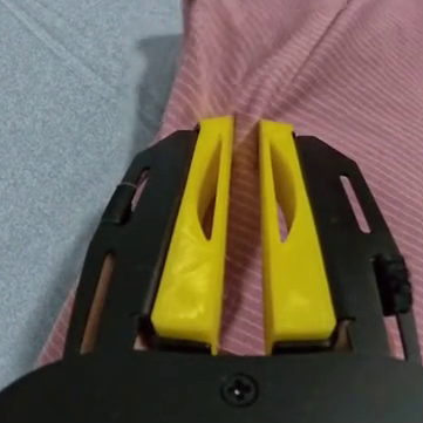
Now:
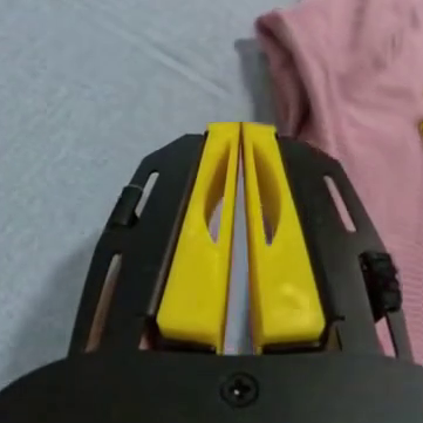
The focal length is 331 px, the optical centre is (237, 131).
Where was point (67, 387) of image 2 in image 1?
on the gripper
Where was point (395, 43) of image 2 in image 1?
[398, 38]
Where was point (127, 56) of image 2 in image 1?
[11, 38]
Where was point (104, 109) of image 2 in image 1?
out of view
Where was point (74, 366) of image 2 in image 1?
on the gripper
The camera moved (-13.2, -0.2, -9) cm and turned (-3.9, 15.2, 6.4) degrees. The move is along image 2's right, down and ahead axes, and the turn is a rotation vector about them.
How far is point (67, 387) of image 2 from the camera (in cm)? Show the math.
Same point in image 1: it moves with the camera, so can't triangulate
Estimated depth ≈ 4.4 cm
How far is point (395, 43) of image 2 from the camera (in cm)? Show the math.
Same point in image 1: (398, 38)
Lens distortion: too large to triangulate
Estimated depth ≈ 35.7 cm
